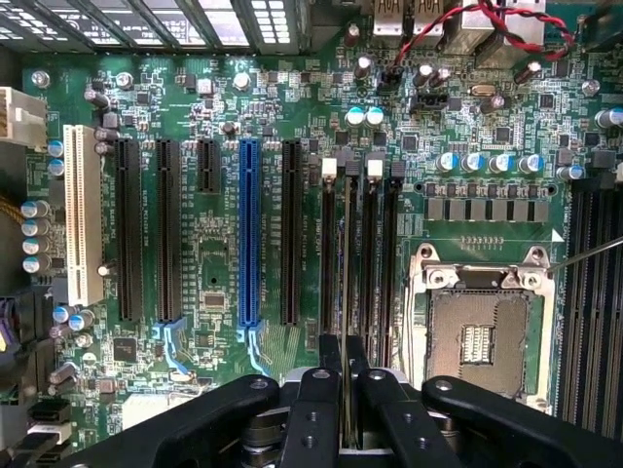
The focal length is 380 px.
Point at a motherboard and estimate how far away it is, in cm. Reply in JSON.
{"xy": [232, 210], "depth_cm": 19.4}
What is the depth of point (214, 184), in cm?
18.5
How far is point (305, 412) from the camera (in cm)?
8.7
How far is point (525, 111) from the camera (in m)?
0.187
